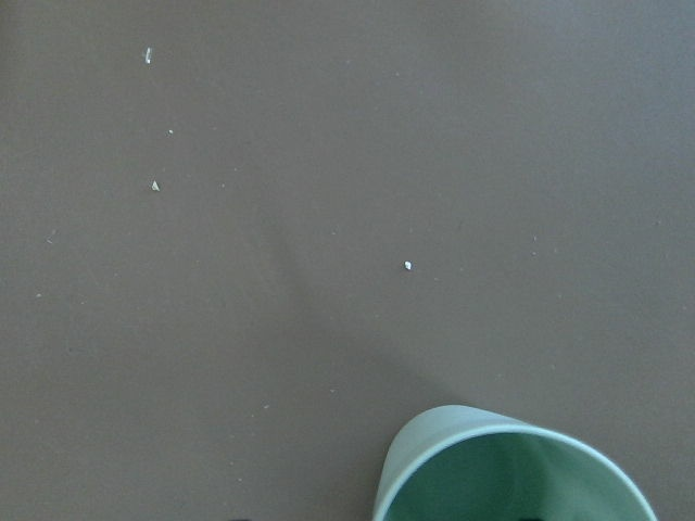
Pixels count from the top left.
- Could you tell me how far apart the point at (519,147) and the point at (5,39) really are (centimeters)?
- ~23 centimeters.
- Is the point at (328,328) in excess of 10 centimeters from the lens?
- Yes.
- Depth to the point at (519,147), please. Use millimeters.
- ~218 millimeters.
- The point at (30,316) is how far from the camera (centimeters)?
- ~21 centimeters.
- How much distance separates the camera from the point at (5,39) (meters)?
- ~0.23 meters.
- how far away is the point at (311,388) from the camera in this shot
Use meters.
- ~0.21 meters.
